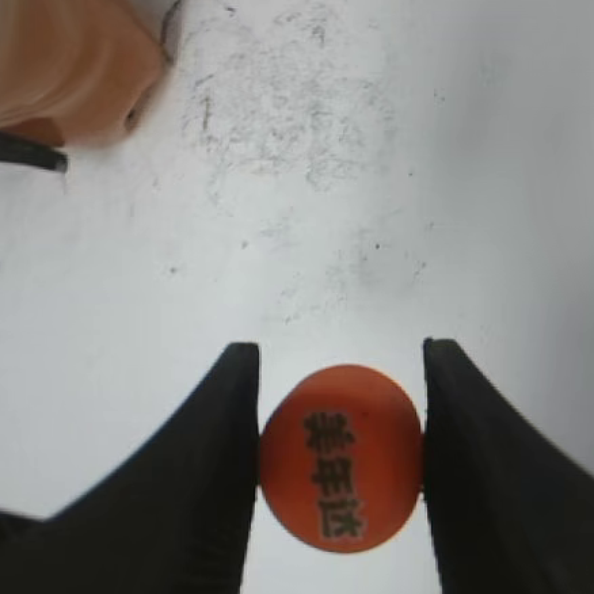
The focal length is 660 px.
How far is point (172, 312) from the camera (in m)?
0.248
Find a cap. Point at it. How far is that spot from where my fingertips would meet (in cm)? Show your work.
Where the fingertips would meet: at (344, 397), depth ≈ 12.1 cm
Cap: at (341, 456), depth ≈ 10.5 cm
Forward = object depth − fingertip depth = 10.5 − 12.1 = -1.6 cm
Right of the fingertips ≈ 0.0 cm
Down from the fingertips ≈ 0.6 cm
Straight-line distance = √(forward² + right² + down²) = √((-1.6)² + 0.0² + 0.6²) = 1.7 cm
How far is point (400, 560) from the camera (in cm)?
24.6
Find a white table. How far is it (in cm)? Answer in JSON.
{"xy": [564, 162], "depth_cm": 22.7}
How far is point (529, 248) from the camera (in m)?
0.231
